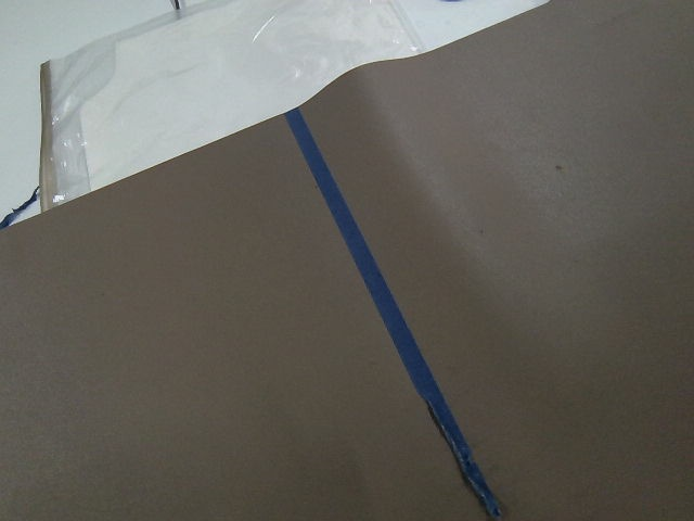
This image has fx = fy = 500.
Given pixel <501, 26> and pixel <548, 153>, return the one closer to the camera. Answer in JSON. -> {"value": "pixel <548, 153>"}
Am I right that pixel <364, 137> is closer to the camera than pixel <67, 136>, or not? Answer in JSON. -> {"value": true}
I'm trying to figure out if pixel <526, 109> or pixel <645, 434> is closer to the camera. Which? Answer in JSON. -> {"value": "pixel <645, 434>"}
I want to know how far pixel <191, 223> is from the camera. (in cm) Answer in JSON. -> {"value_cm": 30.5}
